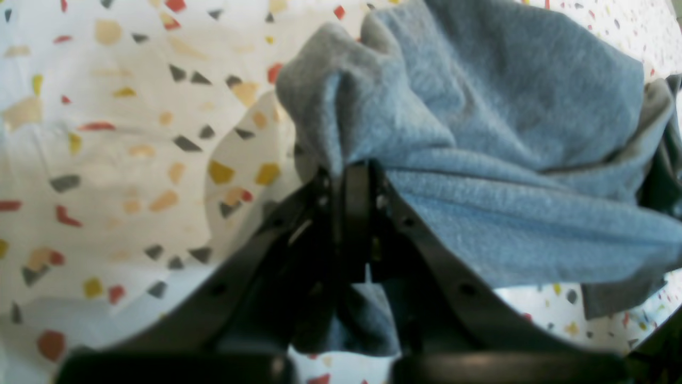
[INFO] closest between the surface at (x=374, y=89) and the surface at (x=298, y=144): the surface at (x=374, y=89)
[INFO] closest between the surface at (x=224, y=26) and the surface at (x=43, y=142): the surface at (x=43, y=142)
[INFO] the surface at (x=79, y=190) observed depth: 5.1 in
